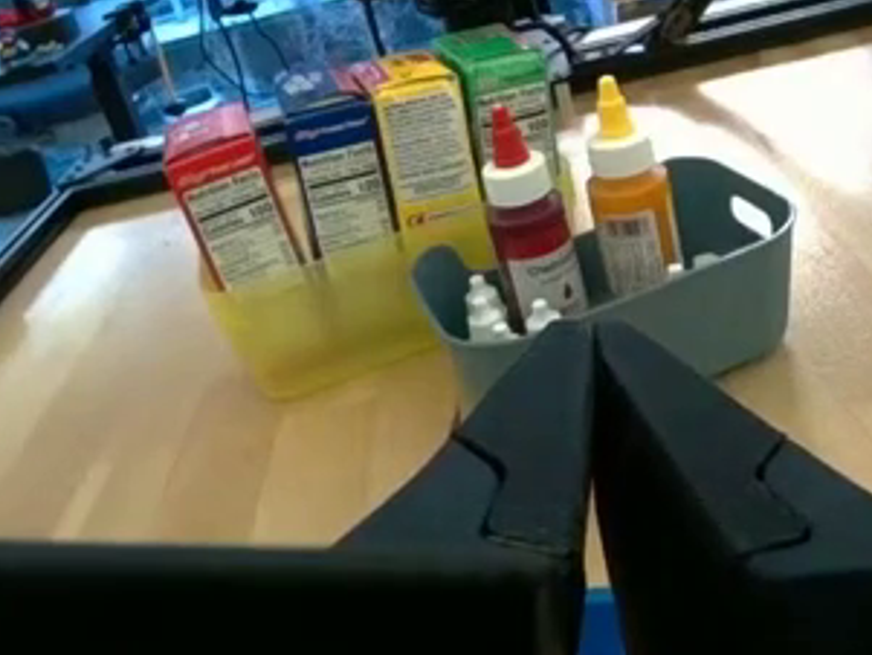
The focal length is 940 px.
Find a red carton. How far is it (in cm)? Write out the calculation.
Location: (218, 178)
Opposite edges: (185, 212), (270, 182)
Span in pixels = sqrt((270 - 185)^2 + (212 - 182)^2) = 90 px
Real span: about 4.2 cm
Depth = focal length * real span / span in pixels = 940 * 4.2 / 90 = 43.9 cm
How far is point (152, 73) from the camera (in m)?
2.514
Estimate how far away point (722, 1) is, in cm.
83.4
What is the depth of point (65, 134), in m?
3.008
